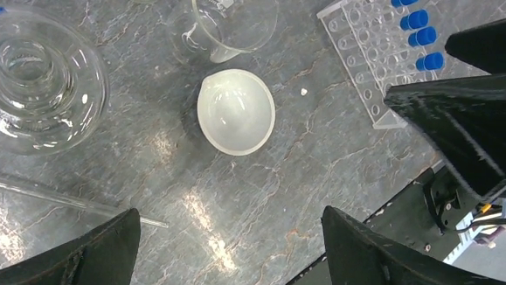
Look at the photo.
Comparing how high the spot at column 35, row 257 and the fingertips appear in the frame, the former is lower.
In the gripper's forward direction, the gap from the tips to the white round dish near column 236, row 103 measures 13 cm.
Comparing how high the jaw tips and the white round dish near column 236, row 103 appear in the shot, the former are lower.
